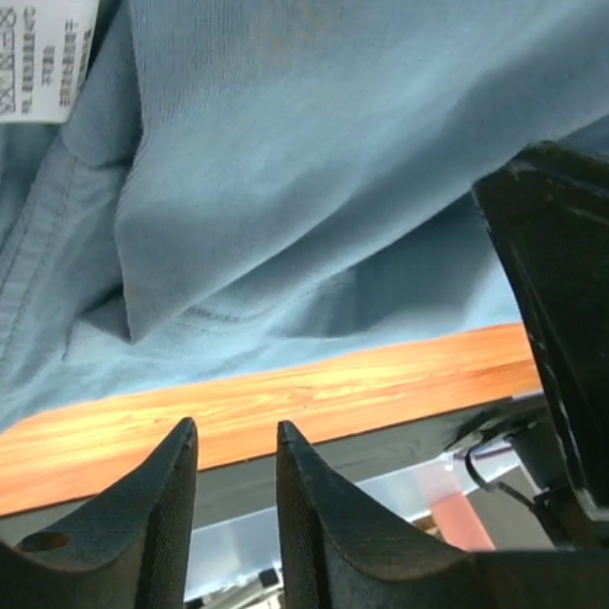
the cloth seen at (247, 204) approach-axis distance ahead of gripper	1.2 inches.
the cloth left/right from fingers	Right: 0.1 inches.
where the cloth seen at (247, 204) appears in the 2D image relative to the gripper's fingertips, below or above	Above.
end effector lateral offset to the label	Left: 1.2 inches.
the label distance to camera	3.4 inches.
